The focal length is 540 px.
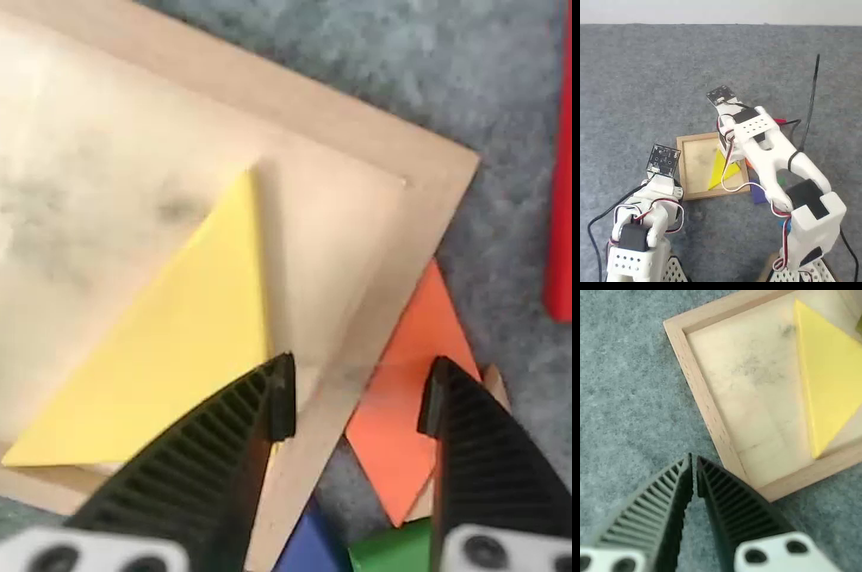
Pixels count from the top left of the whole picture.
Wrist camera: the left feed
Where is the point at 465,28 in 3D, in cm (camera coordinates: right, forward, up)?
(3.7, 10.9, 5.3)

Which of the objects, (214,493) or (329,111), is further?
(329,111)

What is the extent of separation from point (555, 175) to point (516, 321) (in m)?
0.036

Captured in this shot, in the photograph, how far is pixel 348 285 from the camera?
0.129 meters

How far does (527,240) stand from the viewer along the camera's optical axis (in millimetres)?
124

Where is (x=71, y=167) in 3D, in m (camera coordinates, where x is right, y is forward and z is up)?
(-0.049, 0.126, 0.027)

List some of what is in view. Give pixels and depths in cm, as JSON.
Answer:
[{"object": "yellow triangle", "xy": [167, 357], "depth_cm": 14.2}]

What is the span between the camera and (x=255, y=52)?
11.5 cm

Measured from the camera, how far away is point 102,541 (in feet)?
0.250

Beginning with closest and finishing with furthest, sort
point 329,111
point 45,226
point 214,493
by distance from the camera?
1. point 214,493
2. point 329,111
3. point 45,226

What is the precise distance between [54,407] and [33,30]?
93 millimetres

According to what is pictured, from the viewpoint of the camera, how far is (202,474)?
9.1cm

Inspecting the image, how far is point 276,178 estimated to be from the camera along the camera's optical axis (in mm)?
123

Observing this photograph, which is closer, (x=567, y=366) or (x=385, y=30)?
(x=385, y=30)

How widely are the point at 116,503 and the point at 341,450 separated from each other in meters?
0.079

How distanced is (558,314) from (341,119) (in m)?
0.069

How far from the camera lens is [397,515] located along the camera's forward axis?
153 mm

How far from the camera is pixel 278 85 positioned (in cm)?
11.0
